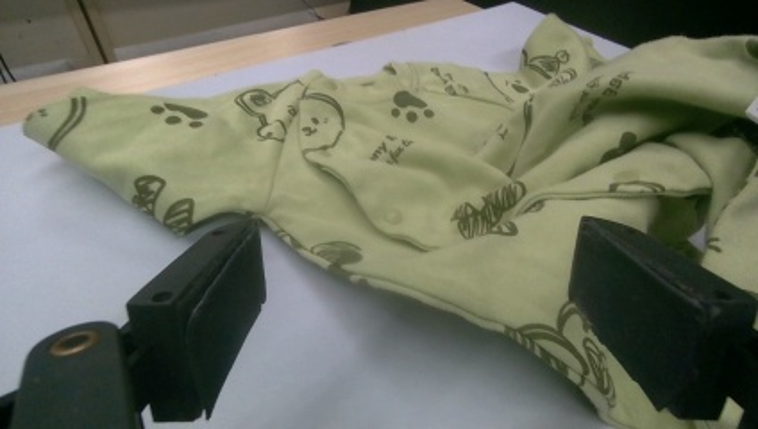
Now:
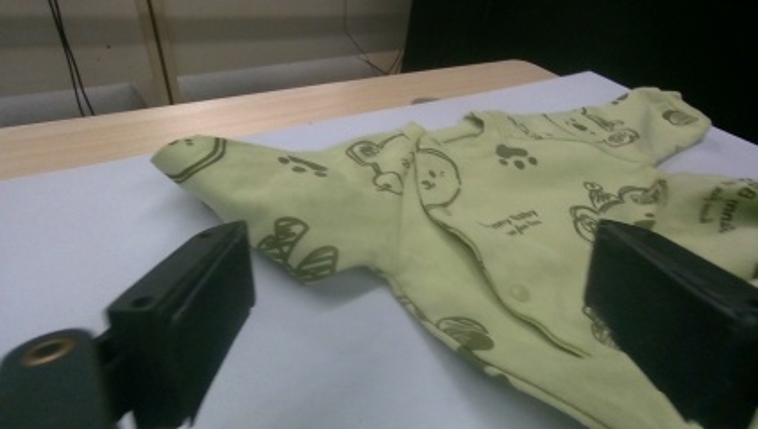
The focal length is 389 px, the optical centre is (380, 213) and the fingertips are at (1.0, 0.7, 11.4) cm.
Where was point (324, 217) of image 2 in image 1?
[188, 170]
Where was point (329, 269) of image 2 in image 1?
[186, 221]
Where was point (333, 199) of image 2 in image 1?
[203, 151]
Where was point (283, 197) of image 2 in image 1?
[143, 157]
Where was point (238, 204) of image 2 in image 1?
[97, 169]
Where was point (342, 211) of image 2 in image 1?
[211, 163]
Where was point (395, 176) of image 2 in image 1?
[279, 123]
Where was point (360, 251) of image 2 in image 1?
[223, 198]
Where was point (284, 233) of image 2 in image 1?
[145, 192]
